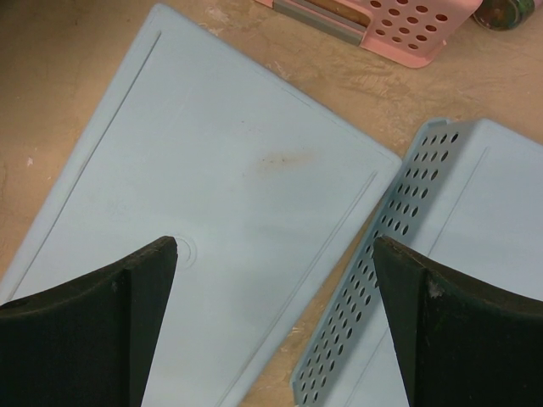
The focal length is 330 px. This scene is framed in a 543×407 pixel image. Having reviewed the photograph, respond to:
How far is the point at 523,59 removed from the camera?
28.5 cm

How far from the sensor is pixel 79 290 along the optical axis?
3.40 inches

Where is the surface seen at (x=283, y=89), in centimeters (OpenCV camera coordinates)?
(0.4, -7.5, 21.1)

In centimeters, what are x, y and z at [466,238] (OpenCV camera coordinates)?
(12.7, 2.1, 22.1)

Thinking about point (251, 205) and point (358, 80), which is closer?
point (251, 205)

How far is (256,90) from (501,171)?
169mm

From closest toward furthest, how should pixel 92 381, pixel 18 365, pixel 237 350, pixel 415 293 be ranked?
pixel 18 365, pixel 92 381, pixel 415 293, pixel 237 350

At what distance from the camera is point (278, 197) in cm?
21.8

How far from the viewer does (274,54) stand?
0.289 meters

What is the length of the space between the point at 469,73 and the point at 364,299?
216 mm

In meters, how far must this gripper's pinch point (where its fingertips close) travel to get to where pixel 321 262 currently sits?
0.082

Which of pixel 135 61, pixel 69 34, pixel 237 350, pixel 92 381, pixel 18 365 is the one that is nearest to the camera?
pixel 18 365

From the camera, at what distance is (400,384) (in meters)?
0.232

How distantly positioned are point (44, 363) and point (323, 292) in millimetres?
266

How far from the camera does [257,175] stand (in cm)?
21.7

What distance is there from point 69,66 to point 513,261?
38.6 centimetres

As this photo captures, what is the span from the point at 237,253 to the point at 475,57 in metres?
0.264

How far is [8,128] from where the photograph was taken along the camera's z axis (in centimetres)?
30.0

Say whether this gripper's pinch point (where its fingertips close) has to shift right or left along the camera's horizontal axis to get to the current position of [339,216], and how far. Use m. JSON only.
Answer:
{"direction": "right", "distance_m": 0.042}

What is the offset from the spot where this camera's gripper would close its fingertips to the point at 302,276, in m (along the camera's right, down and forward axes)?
(0.018, 0.030, 0.075)

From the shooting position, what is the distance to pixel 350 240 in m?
0.221

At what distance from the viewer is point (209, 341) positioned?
0.756 feet

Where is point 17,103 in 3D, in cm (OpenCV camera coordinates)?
(-23.4, -9.5, 29.7)

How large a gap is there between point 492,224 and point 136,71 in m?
0.254

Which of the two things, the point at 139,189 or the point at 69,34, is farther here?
the point at 69,34

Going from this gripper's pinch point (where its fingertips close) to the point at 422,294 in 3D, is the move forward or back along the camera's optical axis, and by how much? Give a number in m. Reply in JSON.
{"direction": "back", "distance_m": 0.049}

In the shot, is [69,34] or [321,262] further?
[69,34]
